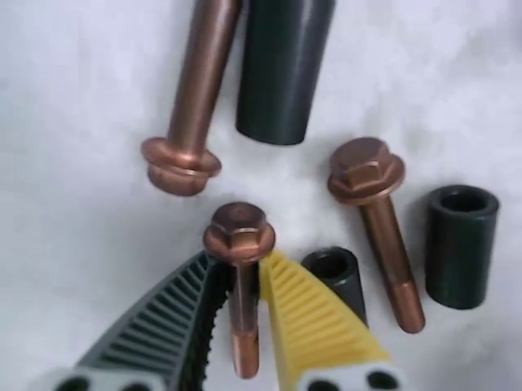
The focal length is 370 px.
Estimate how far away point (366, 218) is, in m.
0.109
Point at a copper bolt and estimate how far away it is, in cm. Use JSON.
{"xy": [238, 230], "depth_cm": 10.2}
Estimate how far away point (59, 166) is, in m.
0.113
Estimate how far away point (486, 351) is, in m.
0.149
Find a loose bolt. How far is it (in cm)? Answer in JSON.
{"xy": [371, 212], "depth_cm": 10.7}
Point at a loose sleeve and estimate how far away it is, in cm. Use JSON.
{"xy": [461, 245], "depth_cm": 10.6}
